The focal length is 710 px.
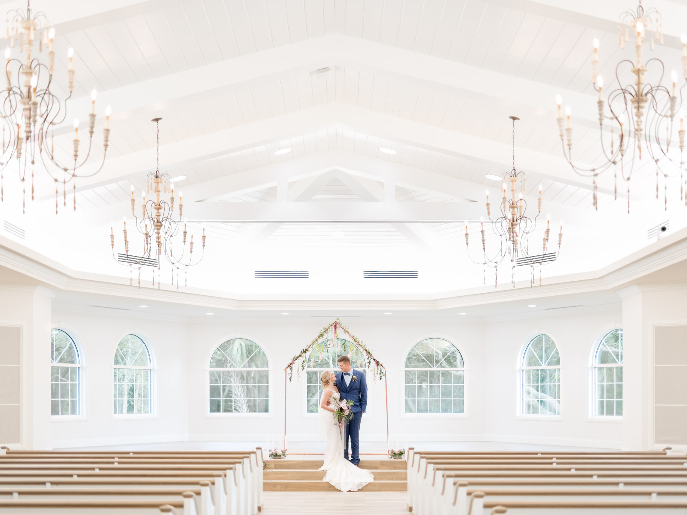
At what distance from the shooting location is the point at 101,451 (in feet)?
27.5

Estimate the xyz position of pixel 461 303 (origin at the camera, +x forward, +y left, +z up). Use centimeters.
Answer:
(1446, -240, -93)

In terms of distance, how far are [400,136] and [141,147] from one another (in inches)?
148

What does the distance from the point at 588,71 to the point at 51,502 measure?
6.63 metres

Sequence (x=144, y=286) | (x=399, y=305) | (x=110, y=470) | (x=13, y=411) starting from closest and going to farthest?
(x=110, y=470)
(x=13, y=411)
(x=144, y=286)
(x=399, y=305)

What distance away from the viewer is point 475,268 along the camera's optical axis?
14858mm

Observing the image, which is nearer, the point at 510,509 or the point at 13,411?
the point at 510,509

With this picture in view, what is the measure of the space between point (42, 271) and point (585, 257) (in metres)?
9.22

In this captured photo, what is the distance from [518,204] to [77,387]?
1036 centimetres

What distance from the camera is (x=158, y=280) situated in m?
13.7

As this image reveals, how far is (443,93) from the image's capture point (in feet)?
30.8

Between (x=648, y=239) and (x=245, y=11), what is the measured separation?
710cm

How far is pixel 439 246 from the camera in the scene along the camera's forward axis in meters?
15.3

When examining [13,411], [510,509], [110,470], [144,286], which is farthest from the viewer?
[144,286]

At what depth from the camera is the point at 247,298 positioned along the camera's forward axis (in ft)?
49.3

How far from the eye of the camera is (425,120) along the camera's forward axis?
1037 centimetres

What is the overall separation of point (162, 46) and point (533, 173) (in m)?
5.49

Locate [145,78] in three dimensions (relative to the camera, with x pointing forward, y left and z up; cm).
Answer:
(833, 233, 210)

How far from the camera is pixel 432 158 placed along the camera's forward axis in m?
11.9

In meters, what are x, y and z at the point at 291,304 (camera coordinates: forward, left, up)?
(15.07, 1.10, -1.01)

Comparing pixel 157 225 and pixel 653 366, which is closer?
pixel 157 225

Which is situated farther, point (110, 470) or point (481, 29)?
point (481, 29)

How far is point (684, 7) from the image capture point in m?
6.21
